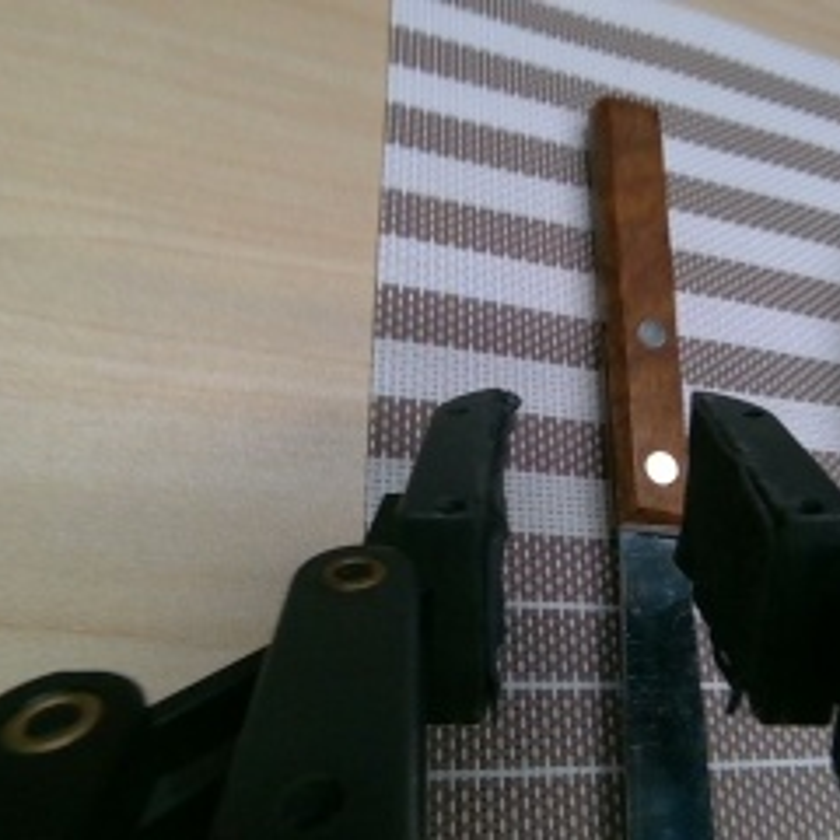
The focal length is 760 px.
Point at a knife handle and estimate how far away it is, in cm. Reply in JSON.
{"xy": [631, 208], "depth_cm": 15.5}
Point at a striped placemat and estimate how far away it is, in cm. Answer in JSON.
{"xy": [817, 152], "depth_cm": 20.2}
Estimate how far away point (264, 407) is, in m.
0.124
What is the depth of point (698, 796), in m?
0.097
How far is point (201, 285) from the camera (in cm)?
12.8
